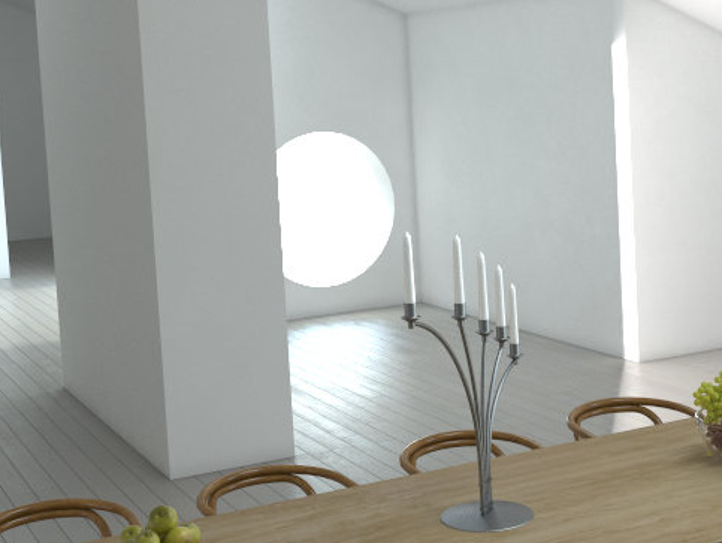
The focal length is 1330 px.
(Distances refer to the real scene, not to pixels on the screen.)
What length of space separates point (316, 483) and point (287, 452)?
1.80 feet

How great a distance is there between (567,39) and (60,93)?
3.58 m

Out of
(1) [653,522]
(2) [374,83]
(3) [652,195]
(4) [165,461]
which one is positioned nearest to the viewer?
(1) [653,522]

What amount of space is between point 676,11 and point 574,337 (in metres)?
2.52

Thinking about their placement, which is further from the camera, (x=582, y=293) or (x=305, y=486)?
(x=582, y=293)

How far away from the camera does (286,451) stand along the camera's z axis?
24.3 ft

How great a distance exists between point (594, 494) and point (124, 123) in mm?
4170

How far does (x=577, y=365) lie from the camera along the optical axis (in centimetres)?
917

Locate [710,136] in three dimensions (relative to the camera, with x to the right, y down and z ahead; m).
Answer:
(2.47, -0.95, 9.21)

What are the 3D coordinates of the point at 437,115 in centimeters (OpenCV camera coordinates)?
(67, -136, 1148)

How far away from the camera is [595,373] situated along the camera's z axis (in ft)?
29.3

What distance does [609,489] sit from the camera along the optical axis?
155 inches

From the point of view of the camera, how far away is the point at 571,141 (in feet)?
31.5

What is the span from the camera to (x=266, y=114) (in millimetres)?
7151

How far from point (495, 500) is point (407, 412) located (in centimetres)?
432

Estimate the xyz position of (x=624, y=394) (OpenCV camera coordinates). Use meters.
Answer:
(1.65, 0.77, 8.31)

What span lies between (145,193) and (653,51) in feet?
12.6

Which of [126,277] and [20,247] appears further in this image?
[20,247]

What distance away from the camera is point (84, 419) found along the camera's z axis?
28.2 feet

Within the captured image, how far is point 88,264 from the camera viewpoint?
8439 millimetres

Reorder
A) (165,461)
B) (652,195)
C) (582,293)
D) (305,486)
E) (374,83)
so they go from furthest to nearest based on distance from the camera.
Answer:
(374,83) → (582,293) → (652,195) → (165,461) → (305,486)

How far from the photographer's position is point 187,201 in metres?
7.03
